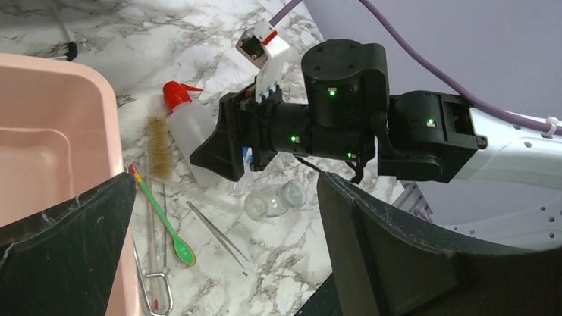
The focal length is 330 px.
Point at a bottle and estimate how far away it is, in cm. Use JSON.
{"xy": [270, 200], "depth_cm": 46.9}
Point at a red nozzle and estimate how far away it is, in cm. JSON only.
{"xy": [177, 90], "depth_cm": 45.7}
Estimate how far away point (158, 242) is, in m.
0.40
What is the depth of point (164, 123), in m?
0.46
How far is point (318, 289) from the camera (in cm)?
52.2
